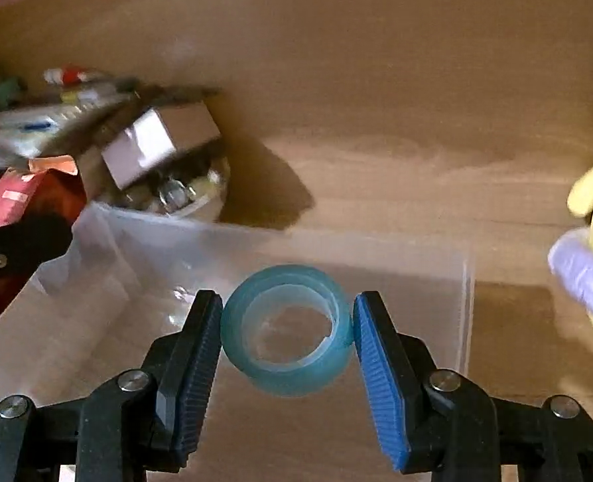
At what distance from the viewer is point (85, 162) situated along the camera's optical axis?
299 millimetres

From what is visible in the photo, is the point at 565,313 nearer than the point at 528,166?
Yes

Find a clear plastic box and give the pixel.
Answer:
(452,293)

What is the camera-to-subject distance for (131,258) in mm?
304

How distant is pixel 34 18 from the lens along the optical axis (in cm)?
31.9

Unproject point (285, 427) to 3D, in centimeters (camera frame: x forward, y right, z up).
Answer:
(21.5, -0.6, -10.6)

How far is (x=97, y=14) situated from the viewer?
30.1 centimetres

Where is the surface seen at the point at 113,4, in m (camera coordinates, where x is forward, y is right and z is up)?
(0.290, -0.163, 0.205)

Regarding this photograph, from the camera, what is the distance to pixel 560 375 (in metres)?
0.20

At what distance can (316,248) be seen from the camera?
0.22 metres

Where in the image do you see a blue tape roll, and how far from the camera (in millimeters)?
[287,333], 269 millimeters

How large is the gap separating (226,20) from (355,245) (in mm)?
201

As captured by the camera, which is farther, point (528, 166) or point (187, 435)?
point (528, 166)

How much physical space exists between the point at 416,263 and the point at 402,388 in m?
0.14

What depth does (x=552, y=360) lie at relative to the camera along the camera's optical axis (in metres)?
0.21

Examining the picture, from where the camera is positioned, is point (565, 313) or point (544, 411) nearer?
point (544, 411)

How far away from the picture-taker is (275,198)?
372 millimetres

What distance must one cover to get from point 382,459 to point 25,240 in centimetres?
19.8

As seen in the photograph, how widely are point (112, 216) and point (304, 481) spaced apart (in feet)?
0.70
